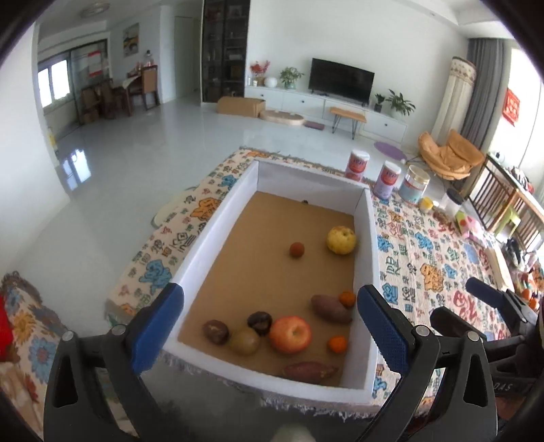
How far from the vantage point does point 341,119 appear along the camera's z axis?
96.72 inches

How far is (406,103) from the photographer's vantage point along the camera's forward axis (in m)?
2.049

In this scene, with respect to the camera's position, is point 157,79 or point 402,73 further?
point 157,79

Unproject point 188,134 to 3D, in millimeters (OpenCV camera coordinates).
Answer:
(-947, -1062, 2171)

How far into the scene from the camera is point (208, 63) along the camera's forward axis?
8.085 ft

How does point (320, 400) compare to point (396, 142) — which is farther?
point (396, 142)

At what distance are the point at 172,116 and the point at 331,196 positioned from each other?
3139 mm

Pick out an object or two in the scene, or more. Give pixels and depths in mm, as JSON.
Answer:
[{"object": "white box", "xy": [218, 217], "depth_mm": 373}, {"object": "yellow apple", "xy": [341, 239], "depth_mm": 428}, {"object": "red apple", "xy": [291, 334], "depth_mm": 280}, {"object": "small brown fruit", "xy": [296, 250], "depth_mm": 431}]

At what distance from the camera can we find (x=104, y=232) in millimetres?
1130

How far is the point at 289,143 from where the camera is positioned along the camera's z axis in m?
2.067

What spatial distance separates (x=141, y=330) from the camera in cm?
6.2

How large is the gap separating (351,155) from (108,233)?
4.883 ft

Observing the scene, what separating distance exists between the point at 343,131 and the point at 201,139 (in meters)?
1.855

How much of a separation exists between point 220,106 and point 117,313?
299.0 cm

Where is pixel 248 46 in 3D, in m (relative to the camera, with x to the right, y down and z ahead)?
(-0.291, -2.527, 2.154)

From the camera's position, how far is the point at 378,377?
26.8 centimetres

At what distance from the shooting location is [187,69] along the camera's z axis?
10.862 ft

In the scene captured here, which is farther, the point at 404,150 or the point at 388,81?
the point at 404,150
